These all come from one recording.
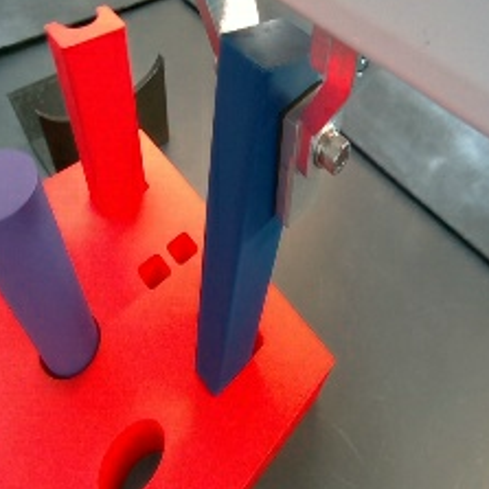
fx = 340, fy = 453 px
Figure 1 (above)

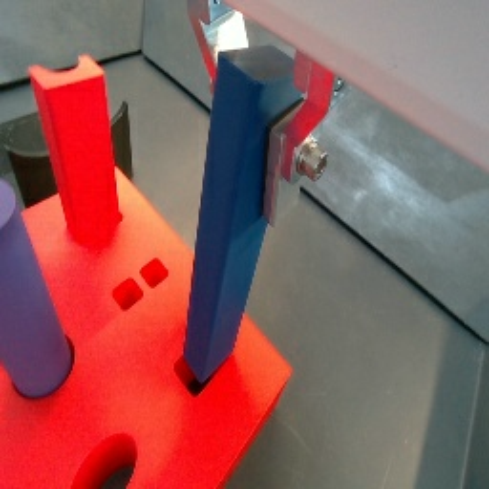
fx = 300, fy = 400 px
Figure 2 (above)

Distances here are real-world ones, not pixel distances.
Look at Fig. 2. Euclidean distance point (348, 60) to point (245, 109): 2.0 in
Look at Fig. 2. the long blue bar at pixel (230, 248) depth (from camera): 5.9 in
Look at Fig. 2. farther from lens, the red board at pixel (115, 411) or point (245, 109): the red board at pixel (115, 411)
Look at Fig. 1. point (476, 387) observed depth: 11.0 in
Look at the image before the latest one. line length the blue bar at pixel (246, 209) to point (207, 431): 4.4 in
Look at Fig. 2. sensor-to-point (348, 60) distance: 2.8 in
